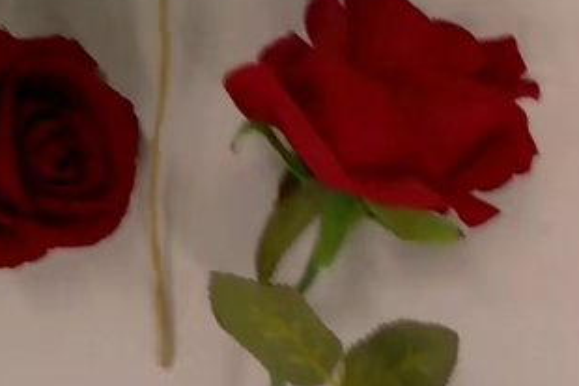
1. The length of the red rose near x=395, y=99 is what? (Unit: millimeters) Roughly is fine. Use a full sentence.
The span of the red rose near x=395, y=99 along its longest direction is 83 mm.
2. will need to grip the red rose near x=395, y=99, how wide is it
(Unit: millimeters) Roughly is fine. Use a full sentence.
Side to side, the width of the red rose near x=395, y=99 is about 55 mm.
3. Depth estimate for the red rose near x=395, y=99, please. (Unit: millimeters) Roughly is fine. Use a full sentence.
The camera sees the red rose near x=395, y=99 at a depth of 199 mm.
